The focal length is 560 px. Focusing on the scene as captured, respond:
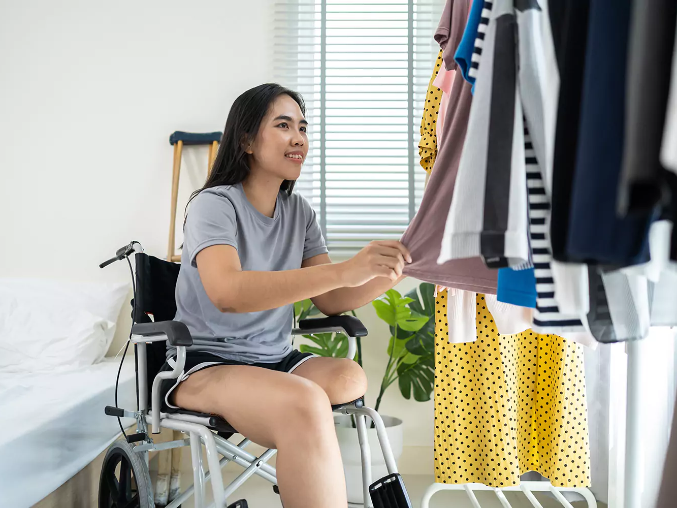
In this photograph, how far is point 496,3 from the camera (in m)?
0.74

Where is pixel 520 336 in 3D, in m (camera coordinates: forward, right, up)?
(1.56, 0.51, -0.23)

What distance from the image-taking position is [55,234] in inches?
94.6

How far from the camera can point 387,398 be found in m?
2.32

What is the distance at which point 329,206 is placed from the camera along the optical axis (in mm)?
2389

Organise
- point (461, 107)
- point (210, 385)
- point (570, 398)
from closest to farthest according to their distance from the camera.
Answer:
point (461, 107), point (210, 385), point (570, 398)

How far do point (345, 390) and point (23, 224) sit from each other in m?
1.83

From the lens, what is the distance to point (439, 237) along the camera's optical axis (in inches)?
40.5

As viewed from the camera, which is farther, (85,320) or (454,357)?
(85,320)

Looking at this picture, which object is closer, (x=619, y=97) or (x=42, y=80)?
(x=619, y=97)

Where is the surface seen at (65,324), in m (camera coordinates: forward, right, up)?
(2.10, -1.01, -0.26)

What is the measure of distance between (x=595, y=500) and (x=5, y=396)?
1.79m

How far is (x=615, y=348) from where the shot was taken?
59.9 inches

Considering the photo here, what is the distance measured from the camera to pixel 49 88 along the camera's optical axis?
2.43 m

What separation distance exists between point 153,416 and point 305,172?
137 centimetres

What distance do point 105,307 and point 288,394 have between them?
1400mm

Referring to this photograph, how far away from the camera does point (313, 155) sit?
2.39m

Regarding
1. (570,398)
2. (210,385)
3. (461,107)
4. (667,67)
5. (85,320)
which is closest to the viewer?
(667,67)

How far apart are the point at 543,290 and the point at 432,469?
172 centimetres

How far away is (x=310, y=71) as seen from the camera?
2403 millimetres

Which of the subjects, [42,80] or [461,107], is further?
[42,80]

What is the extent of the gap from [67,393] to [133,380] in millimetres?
270

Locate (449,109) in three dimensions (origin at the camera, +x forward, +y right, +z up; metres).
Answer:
(0.99, 0.20, 0.26)
